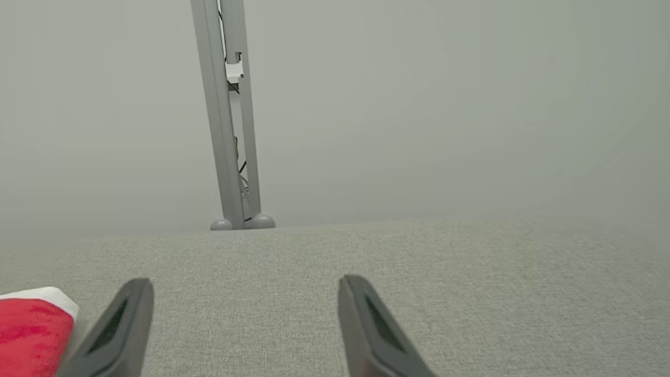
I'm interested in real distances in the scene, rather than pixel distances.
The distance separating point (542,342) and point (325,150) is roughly 0.491 m.
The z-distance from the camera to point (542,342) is 0.320 m.
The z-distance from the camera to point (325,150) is 0.759 m.
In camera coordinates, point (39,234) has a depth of 0.747 m.
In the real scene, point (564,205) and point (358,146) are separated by 0.343 m, point to point.
